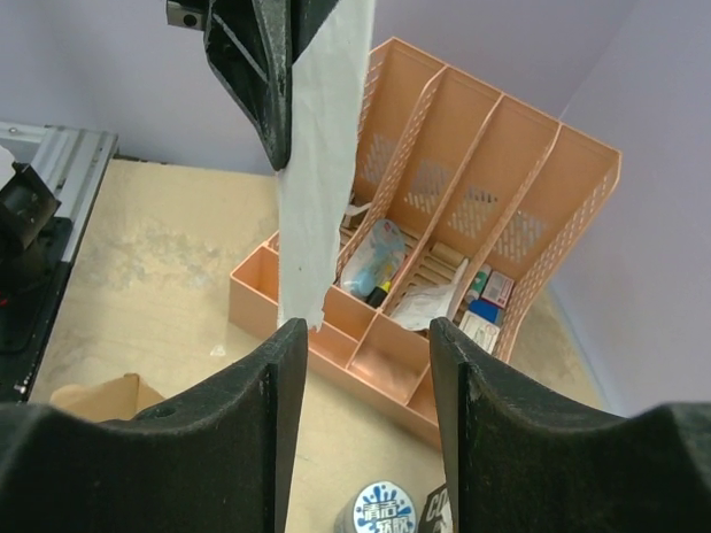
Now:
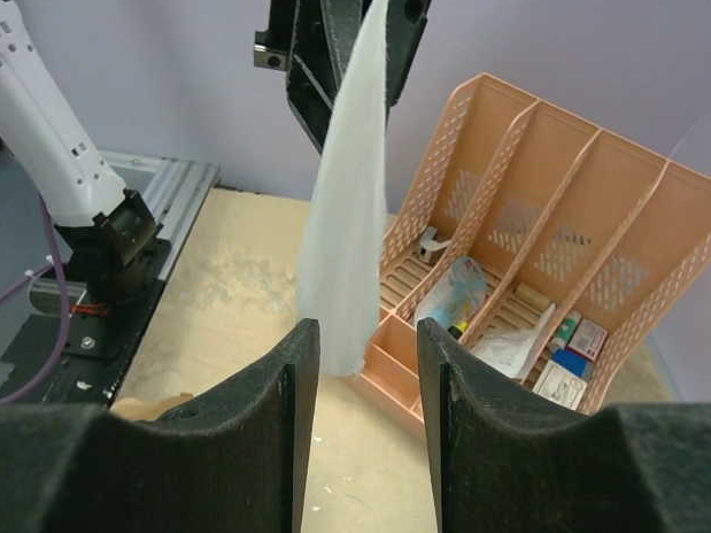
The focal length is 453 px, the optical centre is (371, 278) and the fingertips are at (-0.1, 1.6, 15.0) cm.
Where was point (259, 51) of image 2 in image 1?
[172, 8]
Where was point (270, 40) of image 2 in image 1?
out of view
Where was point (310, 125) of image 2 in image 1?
[235, 89]
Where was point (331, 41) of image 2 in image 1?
[257, 3]
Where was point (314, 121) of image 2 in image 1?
[238, 84]
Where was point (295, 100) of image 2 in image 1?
[217, 62]
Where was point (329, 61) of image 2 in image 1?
[254, 23]
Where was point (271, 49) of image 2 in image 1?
[186, 7]
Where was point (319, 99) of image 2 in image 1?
[244, 62]
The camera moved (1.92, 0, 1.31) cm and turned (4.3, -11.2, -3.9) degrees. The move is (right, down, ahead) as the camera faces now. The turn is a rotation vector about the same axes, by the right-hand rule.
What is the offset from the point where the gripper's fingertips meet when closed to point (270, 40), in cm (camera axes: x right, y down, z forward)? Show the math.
Same point in image 1: out of view, so can't triangulate
Estimated depth ≈ 22.0 cm
Right of the camera ≈ -5.0 cm
Down from the camera ≈ -11.7 cm
From the fingertips = (right, down, depth) - fingertips = (-5.0, -11.7, 22.0) - (-0.1, 1.6, 15.0) = (-4.9, -13.3, 7.0) cm
Is that point where the fingertips would close? no
